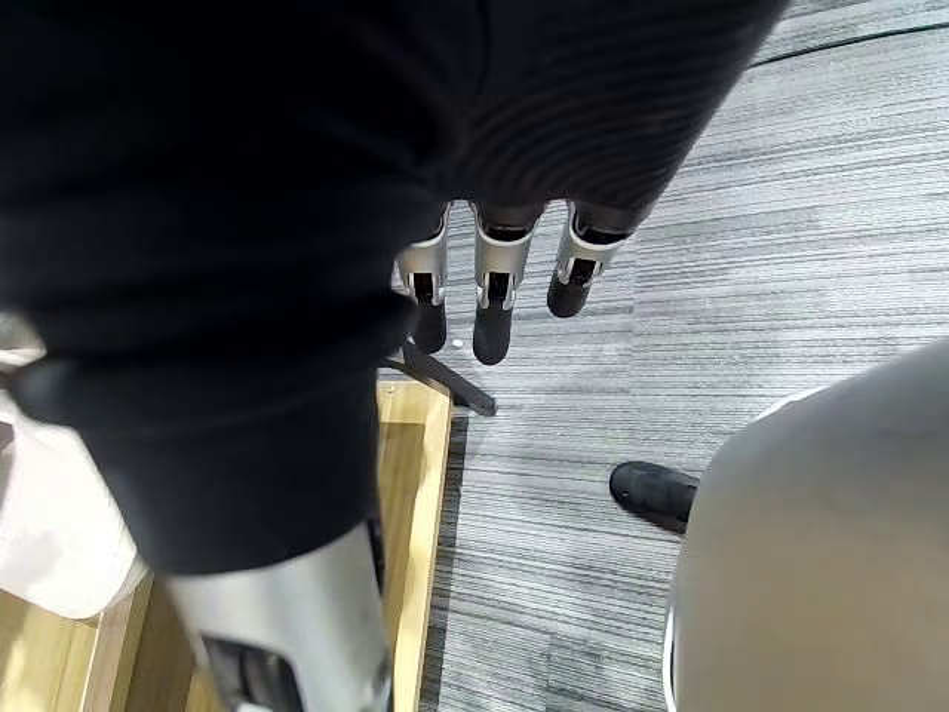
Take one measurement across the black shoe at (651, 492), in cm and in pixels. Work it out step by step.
Real size ≈ 6.4 cm
Edge pixels: (643, 518), (660, 466)
Size in pixels = √((660 − 643)² + (518 − 466)²) = 55 px
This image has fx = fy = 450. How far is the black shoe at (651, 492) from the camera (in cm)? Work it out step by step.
Distance from the camera = focal length × real size / size in pixels = 450 × 6.4 / 55 = 52.4 cm
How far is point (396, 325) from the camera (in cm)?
5.6
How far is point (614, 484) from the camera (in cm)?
54.0
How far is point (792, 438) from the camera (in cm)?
14.0
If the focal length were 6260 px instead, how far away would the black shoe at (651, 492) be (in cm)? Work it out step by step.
Distance from the camera = focal length × real size / size in pixels = 6260 × 6.4 / 55 = 728.4 cm
